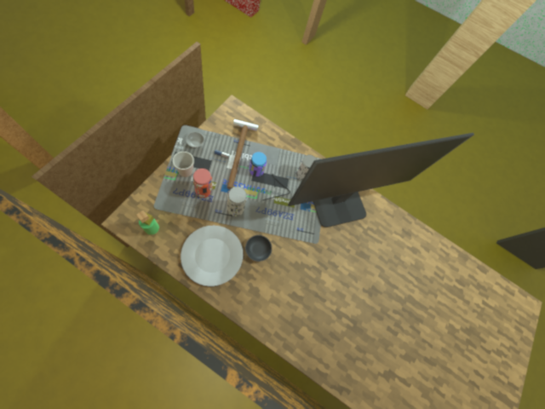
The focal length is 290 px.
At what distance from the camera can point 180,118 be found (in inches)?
58.12

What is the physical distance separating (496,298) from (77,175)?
5.780ft

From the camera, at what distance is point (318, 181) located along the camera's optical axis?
2.968ft

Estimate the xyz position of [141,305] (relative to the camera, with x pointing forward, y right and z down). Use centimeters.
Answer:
(53.0, -23.8, 18.3)

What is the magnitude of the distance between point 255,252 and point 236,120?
1.964 feet

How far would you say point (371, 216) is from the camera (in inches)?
50.53

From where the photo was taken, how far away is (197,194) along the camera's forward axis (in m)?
1.172

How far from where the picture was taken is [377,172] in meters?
0.984

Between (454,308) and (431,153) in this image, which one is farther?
(454,308)

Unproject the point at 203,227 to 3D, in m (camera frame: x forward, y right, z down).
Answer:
(1.127, -0.265, 0.087)

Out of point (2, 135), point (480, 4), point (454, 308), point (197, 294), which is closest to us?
point (197, 294)

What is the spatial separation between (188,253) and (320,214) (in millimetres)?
554

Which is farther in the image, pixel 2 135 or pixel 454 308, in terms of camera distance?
pixel 2 135

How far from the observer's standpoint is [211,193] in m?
1.195

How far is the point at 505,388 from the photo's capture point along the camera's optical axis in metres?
1.114

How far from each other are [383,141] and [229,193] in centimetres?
191.3

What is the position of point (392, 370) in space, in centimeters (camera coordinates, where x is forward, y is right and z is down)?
(106.9, 43.9, 60.7)

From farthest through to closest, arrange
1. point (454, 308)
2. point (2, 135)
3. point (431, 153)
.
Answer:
point (2, 135) > point (454, 308) > point (431, 153)

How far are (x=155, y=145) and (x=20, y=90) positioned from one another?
60.84 inches

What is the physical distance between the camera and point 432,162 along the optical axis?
3.426ft

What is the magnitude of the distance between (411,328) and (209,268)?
2.671 ft

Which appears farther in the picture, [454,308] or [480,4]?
[480,4]

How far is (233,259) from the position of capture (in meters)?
1.108
